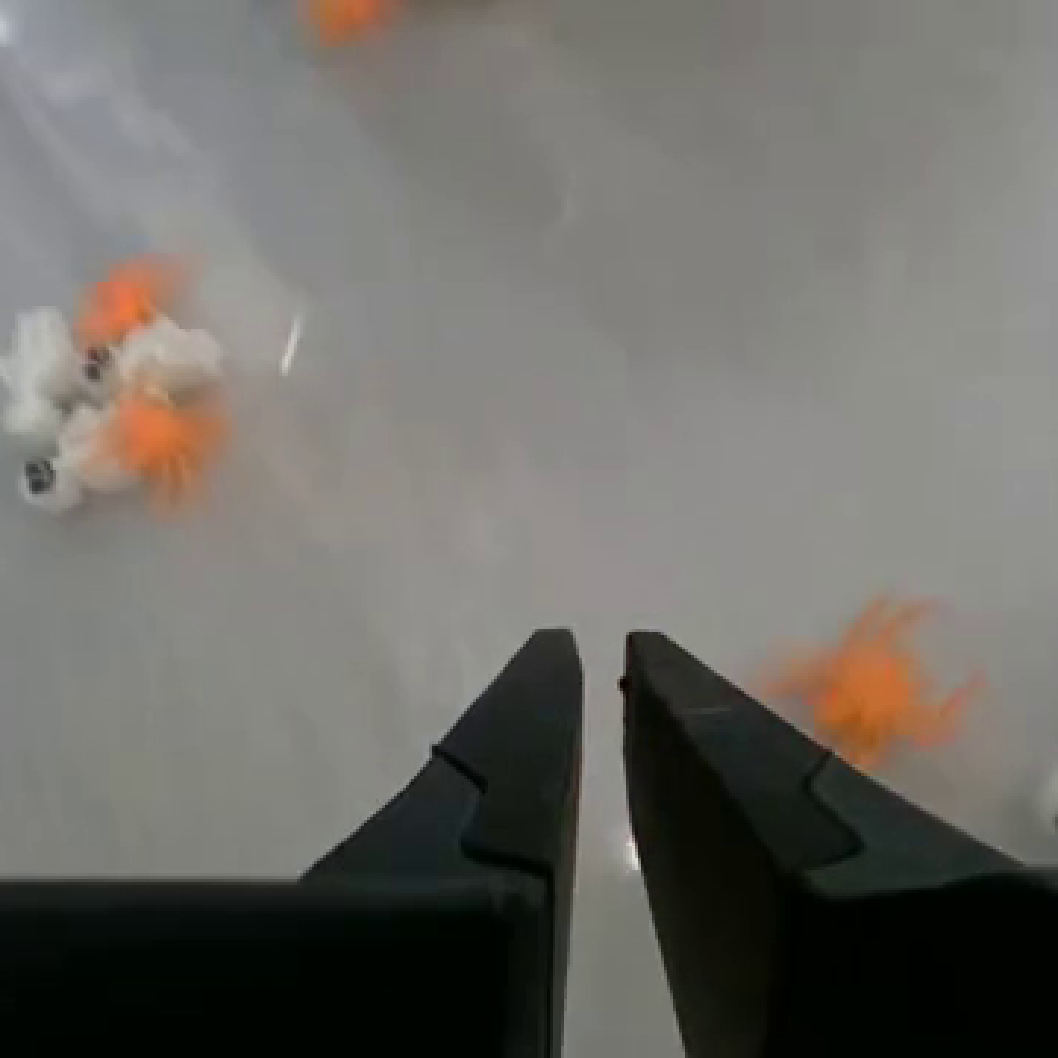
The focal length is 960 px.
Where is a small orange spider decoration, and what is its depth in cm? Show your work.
Location: (142, 280)
Endpoints: (83, 344), (168, 259)
Span in the image = √((168 − 83)² + (344 − 259)²) = 120 px
Physical span ≈ 3.0 cm
Depth = focal length × physical span ÷ span in the image = 960 × 3.0 ÷ 120 = 24.0 cm
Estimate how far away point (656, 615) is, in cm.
17.2
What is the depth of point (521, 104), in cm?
21.8
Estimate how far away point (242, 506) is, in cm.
20.8
